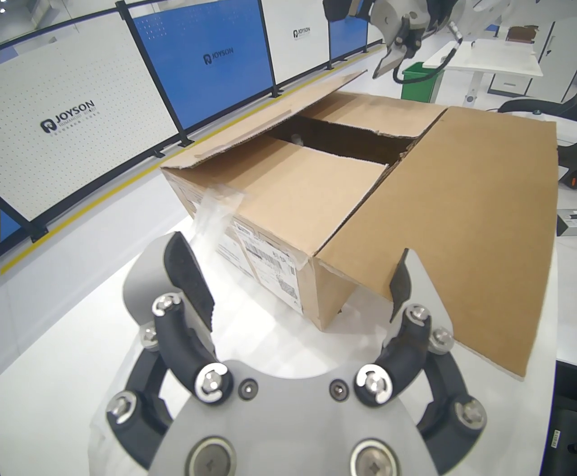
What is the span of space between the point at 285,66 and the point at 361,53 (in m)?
2.367

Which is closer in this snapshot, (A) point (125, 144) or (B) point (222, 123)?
(A) point (125, 144)

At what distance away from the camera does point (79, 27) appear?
1316 millimetres

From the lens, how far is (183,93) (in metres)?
2.058

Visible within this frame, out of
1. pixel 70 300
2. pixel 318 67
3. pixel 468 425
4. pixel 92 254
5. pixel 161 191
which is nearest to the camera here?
pixel 468 425

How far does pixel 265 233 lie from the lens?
174 mm

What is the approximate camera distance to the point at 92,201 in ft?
5.850

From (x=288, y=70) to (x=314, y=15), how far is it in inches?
34.85

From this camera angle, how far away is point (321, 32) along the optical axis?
3085mm

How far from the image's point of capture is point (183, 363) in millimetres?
65

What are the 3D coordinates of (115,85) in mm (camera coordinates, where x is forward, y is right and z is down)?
(1639, -1477, -1248)

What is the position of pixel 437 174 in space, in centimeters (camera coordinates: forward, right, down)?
(17.8, 12.0, -5.4)

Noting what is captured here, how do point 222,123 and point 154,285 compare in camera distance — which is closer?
point 154,285

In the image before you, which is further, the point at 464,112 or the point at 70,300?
the point at 70,300

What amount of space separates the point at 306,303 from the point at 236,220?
10.9cm

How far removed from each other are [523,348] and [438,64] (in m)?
1.614

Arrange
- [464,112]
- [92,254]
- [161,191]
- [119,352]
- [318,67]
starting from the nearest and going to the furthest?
[464,112], [119,352], [92,254], [161,191], [318,67]

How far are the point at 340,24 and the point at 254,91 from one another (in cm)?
213.6

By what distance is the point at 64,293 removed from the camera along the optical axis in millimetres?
1172

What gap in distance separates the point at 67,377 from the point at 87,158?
7.212 feet

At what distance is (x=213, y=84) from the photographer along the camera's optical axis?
2250mm

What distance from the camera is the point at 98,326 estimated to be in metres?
0.310

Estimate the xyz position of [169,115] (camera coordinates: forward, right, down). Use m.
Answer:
(2.055, -1.240, -1.207)
